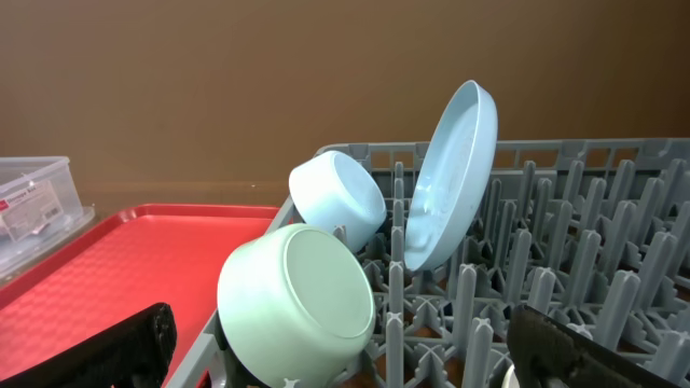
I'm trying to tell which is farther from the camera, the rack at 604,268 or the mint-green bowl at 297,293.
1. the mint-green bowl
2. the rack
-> 2.
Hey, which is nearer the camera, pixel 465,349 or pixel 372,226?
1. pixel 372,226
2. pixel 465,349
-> 2.
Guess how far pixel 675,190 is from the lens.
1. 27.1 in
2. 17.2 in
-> 2.
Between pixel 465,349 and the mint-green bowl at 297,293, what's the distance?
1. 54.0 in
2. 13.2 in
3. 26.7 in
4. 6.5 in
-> 4.
